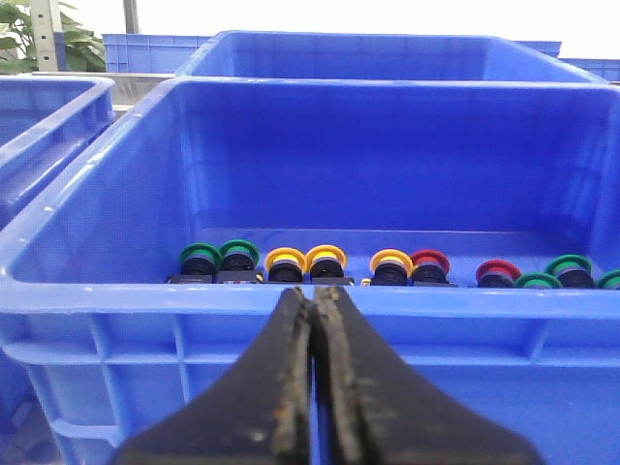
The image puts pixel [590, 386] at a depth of 20 cm.
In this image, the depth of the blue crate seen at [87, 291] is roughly 17 cm.
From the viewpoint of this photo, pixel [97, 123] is 40 cm away.
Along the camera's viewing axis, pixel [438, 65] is 72 cm out.
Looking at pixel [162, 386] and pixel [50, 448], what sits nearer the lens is pixel [162, 386].
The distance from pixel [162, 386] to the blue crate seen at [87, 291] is 5 cm.
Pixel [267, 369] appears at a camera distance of 8 cm.
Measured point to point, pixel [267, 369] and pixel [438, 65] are 72 cm apart.
